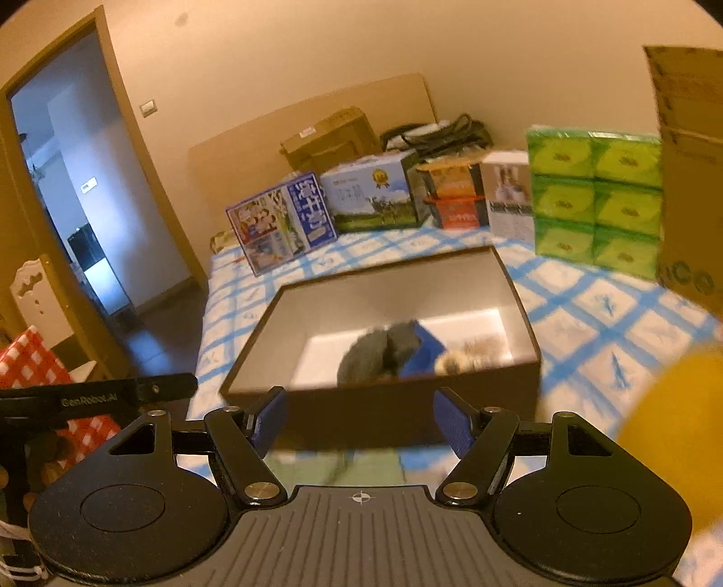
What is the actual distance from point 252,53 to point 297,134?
1.855 ft

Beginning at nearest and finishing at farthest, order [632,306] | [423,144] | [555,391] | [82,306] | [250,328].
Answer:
[555,391], [632,306], [250,328], [423,144], [82,306]

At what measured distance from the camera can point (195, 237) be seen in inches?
64.35

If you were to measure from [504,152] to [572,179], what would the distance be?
217 millimetres

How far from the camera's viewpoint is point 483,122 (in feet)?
4.471

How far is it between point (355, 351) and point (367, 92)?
1.652 meters

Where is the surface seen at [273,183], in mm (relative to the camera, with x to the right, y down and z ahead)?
(-441, -644, 1572)

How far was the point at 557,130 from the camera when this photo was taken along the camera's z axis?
461 mm

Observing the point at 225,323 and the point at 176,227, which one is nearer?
the point at 225,323

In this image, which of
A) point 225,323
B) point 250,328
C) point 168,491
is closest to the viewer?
point 168,491

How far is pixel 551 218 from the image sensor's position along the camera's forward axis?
54.8 cm

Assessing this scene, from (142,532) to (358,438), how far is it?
0.330m

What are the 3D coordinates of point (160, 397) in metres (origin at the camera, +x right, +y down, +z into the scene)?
(-0.127, 0.054, 0.181)

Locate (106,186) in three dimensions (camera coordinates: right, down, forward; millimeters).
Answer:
(-2160, -1065, 2111)

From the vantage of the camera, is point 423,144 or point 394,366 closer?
point 394,366

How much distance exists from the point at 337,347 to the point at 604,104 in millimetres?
1124

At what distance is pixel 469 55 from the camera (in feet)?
3.794

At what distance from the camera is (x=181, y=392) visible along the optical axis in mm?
199

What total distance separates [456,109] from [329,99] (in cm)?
66.4

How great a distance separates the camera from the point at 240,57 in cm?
128.3

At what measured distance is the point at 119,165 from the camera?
2.078m

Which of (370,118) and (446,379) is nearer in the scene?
(446,379)

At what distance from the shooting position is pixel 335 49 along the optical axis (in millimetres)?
1402
